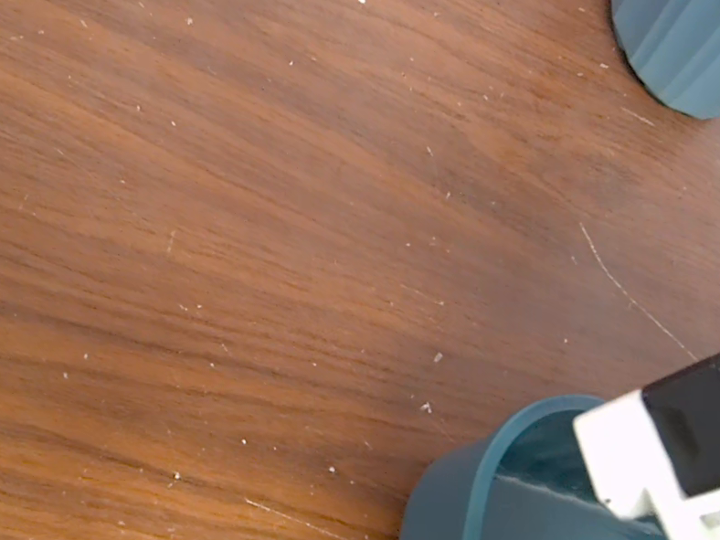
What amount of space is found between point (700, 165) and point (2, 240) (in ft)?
1.289

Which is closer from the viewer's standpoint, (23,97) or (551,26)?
(23,97)

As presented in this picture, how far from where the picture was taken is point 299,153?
11.45 inches

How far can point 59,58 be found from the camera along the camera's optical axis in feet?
0.821

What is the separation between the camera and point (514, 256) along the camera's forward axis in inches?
13.07

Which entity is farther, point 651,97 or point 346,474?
point 651,97

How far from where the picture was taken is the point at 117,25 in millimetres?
268

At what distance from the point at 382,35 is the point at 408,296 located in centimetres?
12.8

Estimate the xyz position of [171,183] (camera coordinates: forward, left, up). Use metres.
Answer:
(0.256, 0.080, 0.033)

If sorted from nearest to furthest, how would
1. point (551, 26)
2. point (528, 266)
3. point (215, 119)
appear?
point (215, 119), point (528, 266), point (551, 26)

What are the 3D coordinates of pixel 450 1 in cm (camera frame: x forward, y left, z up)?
(36.8, -4.2, 12.8)

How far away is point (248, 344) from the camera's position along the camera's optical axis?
249mm

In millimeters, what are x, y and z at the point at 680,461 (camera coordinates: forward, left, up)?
(174, -83, -49)

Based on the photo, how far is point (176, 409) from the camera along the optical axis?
0.740 feet

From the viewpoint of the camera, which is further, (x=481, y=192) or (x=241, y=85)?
(x=481, y=192)

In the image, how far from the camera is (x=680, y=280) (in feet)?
1.263

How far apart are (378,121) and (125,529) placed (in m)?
0.211

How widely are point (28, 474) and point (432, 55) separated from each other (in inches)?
10.71

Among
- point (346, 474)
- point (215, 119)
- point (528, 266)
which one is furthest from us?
point (528, 266)

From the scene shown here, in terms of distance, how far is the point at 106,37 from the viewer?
26.3 cm

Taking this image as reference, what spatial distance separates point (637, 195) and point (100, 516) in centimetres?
33.0

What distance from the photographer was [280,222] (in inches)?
10.81

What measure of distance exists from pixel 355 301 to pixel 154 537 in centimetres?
12.8
